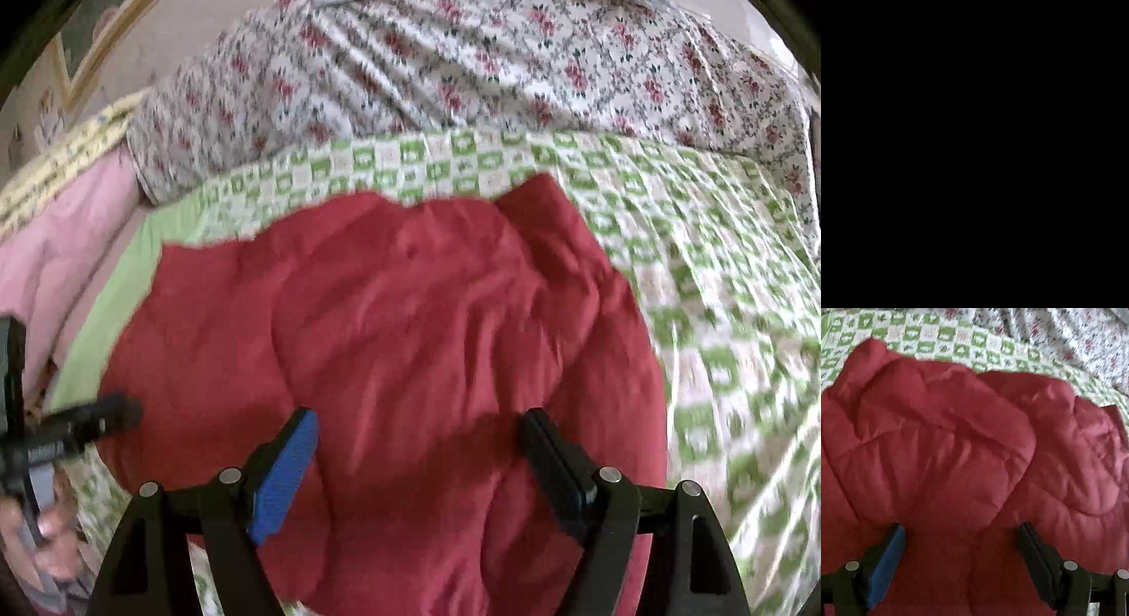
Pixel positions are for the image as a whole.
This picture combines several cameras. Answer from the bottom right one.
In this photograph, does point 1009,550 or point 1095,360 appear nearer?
point 1009,550

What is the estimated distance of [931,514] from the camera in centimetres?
11.2

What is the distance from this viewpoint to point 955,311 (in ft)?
1.243

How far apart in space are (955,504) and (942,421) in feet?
0.211

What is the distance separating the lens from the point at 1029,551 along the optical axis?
89 millimetres

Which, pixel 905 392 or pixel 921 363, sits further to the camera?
pixel 921 363

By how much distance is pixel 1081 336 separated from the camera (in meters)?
0.463

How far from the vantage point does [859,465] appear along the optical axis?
112 mm

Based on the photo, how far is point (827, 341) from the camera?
307 millimetres

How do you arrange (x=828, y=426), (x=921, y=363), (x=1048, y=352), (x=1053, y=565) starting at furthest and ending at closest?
(x=1048, y=352) → (x=921, y=363) → (x=828, y=426) → (x=1053, y=565)

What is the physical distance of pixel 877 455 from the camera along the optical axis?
0.388 feet

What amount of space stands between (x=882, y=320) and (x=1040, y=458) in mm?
465

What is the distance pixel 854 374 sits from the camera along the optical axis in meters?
0.147

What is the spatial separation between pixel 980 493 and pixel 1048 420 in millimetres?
119

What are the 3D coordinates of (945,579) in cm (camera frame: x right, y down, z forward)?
(-1.5, 6.5, 9.5)

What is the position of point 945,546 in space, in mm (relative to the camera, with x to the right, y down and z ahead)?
(-16, 48, 104)

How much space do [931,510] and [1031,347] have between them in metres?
0.535
